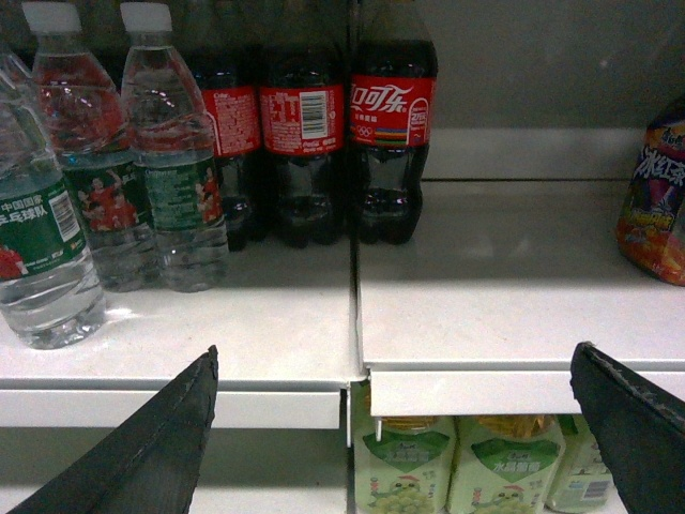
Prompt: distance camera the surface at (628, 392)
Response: 0.081 metres.

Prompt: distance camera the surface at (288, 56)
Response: 0.361 metres.

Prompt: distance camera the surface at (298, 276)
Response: 0.411 metres.

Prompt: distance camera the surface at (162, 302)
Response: 0.372 metres.

